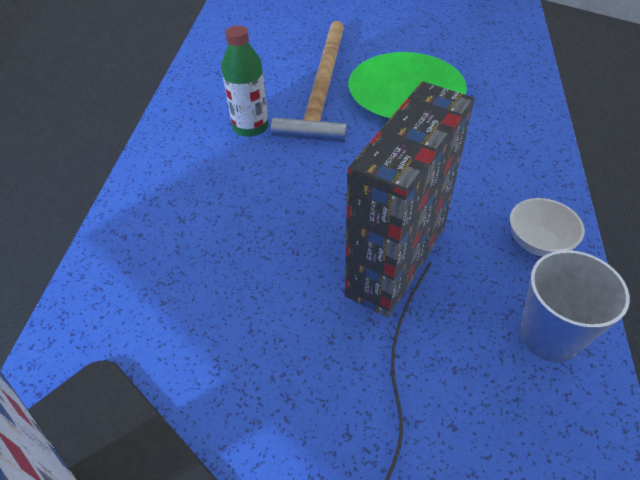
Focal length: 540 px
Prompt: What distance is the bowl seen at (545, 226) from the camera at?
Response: Roughly 68.3 centimeters.

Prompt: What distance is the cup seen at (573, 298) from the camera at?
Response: Roughly 57.7 centimeters.

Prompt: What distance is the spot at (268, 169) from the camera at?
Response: Roughly 77.0 centimeters.

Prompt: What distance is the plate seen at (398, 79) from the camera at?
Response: Roughly 89.8 centimeters.

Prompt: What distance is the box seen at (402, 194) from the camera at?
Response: Roughly 45.8 centimeters.

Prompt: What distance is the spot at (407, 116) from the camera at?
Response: Roughly 51.7 centimeters.

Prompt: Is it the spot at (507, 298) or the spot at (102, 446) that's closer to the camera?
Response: Pretty sure it's the spot at (102, 446).

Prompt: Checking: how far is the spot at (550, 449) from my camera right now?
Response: Close to 51.1 centimeters.

